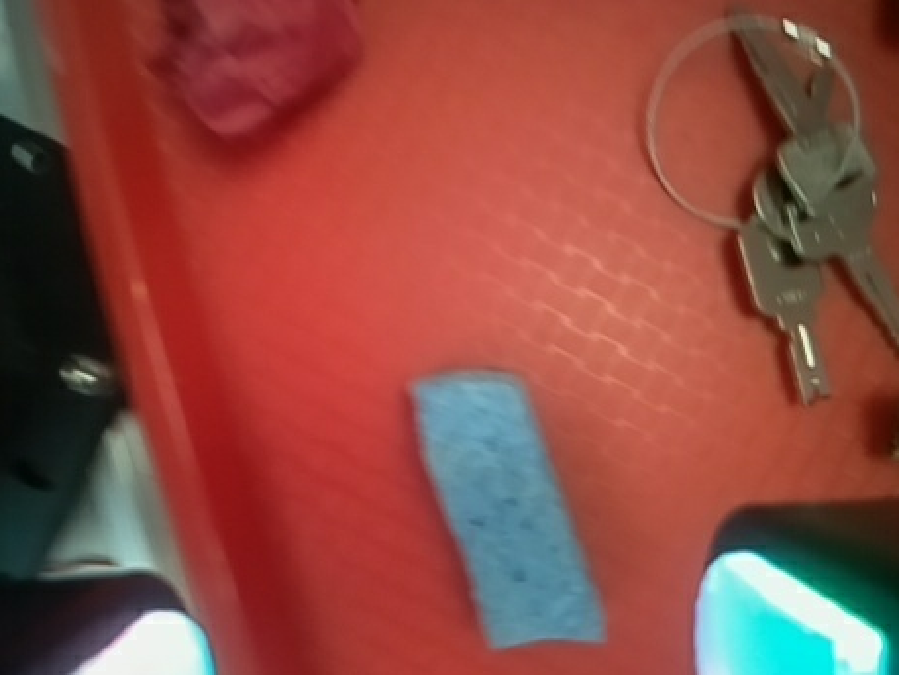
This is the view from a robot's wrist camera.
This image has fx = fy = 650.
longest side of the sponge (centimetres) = 7
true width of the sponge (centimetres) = 3
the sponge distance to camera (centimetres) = 15
